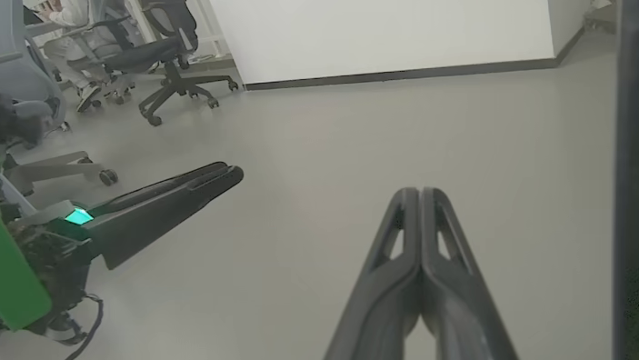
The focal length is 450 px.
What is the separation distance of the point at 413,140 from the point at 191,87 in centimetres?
182.7

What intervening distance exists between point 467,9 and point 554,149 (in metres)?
0.841

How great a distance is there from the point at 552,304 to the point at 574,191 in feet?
1.219

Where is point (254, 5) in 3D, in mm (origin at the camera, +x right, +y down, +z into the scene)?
(-343, -929, 2437)

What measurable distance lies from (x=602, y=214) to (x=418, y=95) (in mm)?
1230

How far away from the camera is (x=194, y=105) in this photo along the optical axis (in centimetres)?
318.5

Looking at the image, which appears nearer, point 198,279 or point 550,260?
point 550,260

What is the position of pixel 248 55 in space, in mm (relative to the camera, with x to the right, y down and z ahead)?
(-406, -720, 2660)

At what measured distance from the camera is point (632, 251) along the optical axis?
70 millimetres

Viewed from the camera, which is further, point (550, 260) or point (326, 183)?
point (326, 183)

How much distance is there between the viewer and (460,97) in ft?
5.928

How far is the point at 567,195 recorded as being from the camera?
96.7cm

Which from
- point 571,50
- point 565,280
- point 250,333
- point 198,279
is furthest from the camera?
point 571,50

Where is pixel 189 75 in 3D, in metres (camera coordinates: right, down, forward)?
(-0.842, -0.692, 3.105)

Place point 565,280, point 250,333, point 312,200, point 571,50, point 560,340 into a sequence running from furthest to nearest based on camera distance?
point 571,50 > point 312,200 > point 250,333 > point 565,280 > point 560,340

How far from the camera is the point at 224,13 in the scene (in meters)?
2.603

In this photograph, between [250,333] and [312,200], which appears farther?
[312,200]

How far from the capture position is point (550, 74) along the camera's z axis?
66.64 inches

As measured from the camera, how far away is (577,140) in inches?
46.05

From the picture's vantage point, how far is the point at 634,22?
65mm

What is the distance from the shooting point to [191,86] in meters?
2.942

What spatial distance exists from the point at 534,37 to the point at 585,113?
46.9 centimetres

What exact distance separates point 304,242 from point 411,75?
4.160 feet
